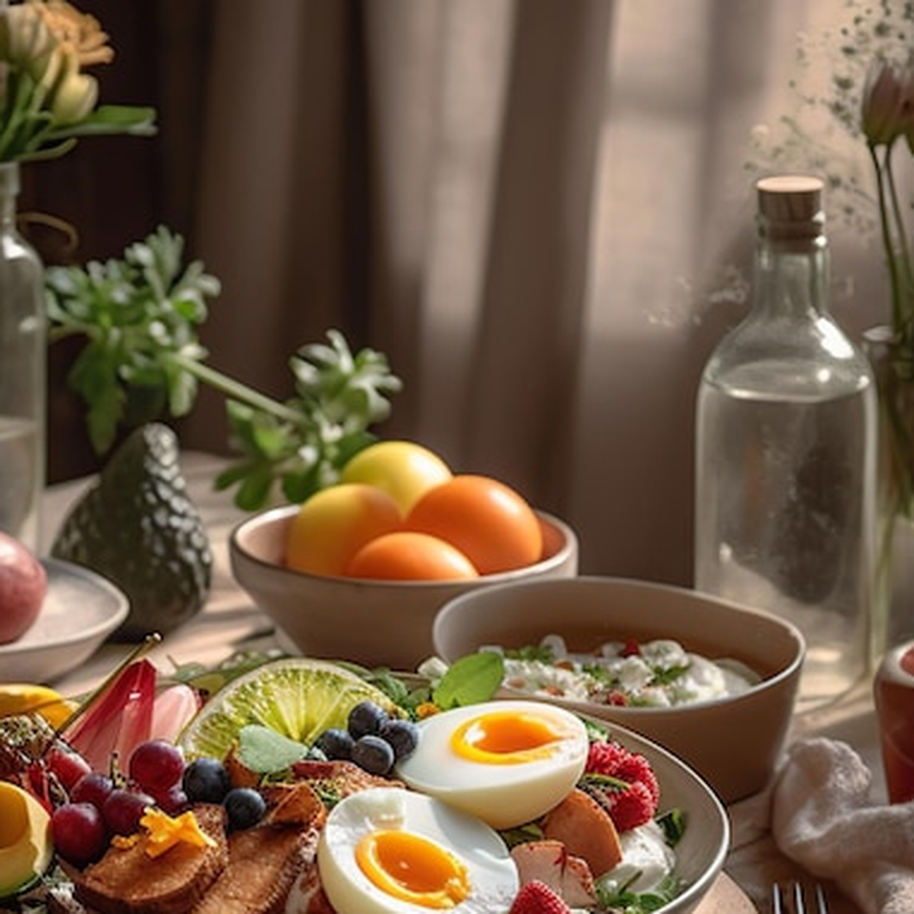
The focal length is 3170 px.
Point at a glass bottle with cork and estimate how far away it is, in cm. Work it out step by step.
Location: (792, 449)
Endpoints: (773, 176), (807, 704)
Size in pixels = √((807 − 773)² + (704 − 176)²) = 529 px
True size ≈ 22.0 cm
Depth = focal length × true size ÷ size in pixels = 3170 × 22.0 ÷ 529 = 131.8 cm
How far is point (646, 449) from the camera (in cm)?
181.8
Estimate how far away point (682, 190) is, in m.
1.759
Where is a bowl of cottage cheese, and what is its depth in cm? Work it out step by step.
Location: (646, 668)
Endpoints: (449, 605), (790, 711)
Size in pixels = √((790 − 449)² + (711 − 605)²) = 357 px
True size ≈ 14.1 cm
Depth = focal length × true size ÷ size in pixels = 3170 × 14.1 ÷ 357 = 125.2 cm
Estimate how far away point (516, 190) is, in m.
1.845
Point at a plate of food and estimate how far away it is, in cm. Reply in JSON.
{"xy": [301, 869], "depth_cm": 101.8}
